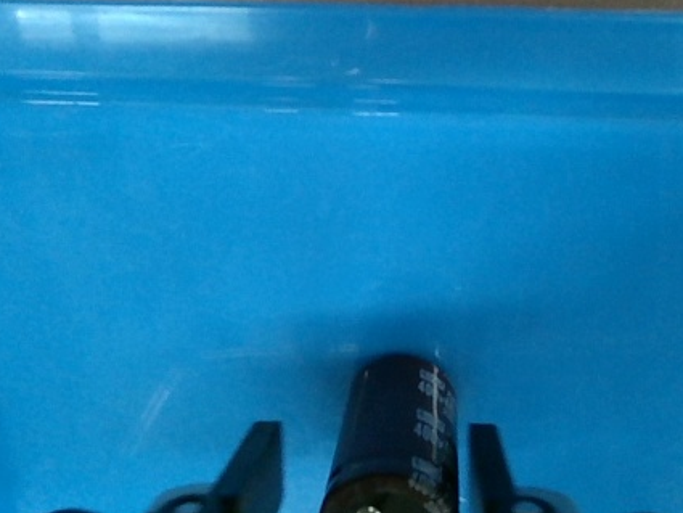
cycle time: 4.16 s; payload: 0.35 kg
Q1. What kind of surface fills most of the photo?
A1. Most of the photo shows a smooth, slightly shiny blue surface with a raised edge.

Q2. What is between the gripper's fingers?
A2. A dark cylinder with pale markings

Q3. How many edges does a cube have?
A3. A cube has twelve edges.

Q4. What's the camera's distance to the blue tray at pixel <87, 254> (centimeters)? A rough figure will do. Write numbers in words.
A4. seventeen centimetres

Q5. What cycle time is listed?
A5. The listed cycle time is 4.16 s.

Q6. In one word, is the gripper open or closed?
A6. Open

